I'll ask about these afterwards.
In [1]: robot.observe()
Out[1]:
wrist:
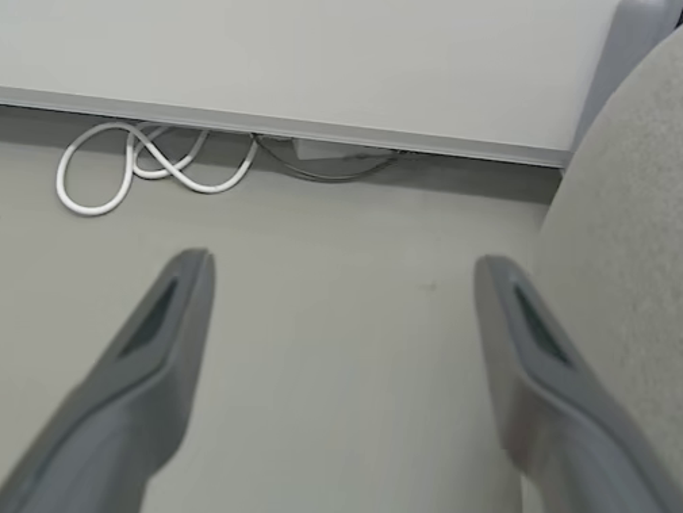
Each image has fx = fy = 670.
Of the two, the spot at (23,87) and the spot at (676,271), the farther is the spot at (23,87).
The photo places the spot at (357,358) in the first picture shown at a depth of 541 mm.
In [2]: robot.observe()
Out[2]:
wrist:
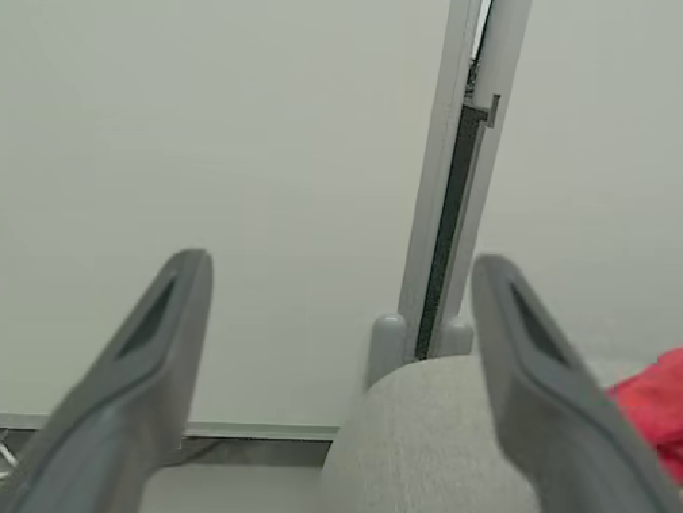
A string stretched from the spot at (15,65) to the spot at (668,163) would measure 675 mm.
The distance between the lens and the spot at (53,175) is 663 mm.
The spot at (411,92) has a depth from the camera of 660 mm.
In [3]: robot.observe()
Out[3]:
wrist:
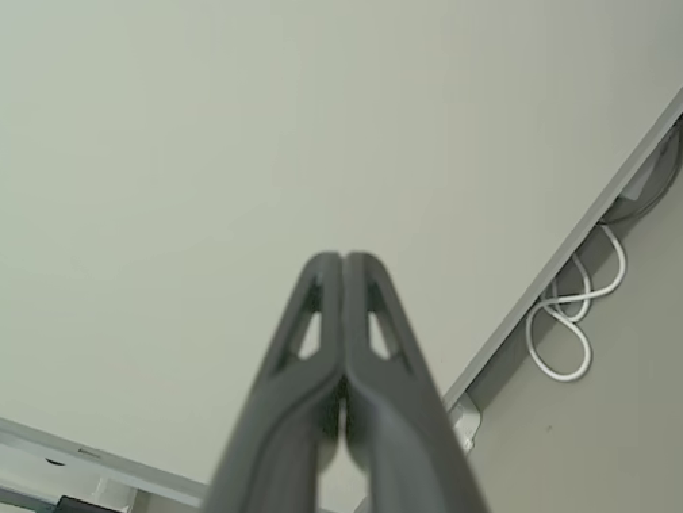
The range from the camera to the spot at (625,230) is 842 mm.
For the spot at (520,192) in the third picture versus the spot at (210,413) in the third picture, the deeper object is the spot at (210,413) in the third picture.
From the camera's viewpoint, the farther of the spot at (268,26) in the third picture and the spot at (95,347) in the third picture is the spot at (95,347) in the third picture.
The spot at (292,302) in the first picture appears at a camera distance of 581 mm.
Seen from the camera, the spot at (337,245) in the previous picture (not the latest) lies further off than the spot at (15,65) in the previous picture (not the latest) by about 105 mm.
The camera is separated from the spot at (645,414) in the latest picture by 703 mm.
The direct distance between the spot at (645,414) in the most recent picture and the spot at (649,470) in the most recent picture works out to 60 mm.
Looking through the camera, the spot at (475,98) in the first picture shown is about 615 mm away.
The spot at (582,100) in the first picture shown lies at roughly 607 mm from the camera.
